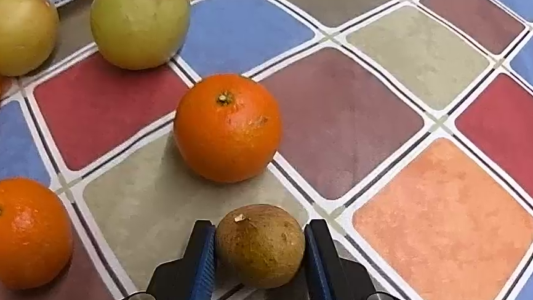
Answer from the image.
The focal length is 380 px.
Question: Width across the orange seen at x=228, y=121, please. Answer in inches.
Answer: 1.5 inches or so.

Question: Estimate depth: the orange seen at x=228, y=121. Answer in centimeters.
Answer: Roughly 12.8 centimeters from the viewpoint.

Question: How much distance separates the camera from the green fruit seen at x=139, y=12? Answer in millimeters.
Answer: About 153 millimeters from the camera.

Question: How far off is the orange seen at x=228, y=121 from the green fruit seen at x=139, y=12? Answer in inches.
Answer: 2.7 inches

